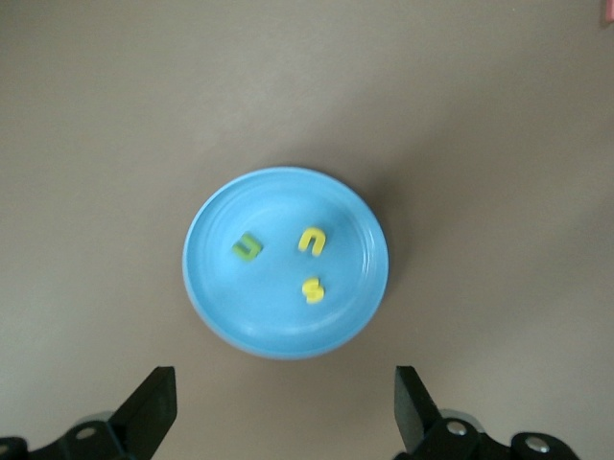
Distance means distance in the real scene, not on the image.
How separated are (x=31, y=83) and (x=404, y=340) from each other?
44.1 cm

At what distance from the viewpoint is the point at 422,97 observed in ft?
1.110

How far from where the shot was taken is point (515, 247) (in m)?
0.381

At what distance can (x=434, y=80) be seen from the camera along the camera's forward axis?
0.334m

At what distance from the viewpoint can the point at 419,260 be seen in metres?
0.383

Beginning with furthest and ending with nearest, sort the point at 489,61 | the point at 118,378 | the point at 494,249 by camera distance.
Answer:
the point at 118,378 → the point at 494,249 → the point at 489,61

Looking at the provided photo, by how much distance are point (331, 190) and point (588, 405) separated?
408mm

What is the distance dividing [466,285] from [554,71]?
21.7cm

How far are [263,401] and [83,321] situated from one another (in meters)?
0.216

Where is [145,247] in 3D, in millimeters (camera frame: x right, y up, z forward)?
(-166, -14, 374)

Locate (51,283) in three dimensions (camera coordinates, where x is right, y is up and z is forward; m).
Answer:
(-0.269, -0.051, 0.383)

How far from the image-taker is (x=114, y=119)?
339mm

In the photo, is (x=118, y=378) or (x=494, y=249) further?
(x=118, y=378)

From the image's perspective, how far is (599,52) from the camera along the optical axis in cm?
33.0

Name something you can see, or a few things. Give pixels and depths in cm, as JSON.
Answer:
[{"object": "blue plate", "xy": [288, 187], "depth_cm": 34.9}]

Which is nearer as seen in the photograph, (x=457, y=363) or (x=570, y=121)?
(x=570, y=121)

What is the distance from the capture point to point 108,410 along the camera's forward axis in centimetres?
42.9

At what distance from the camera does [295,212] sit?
0.361 metres
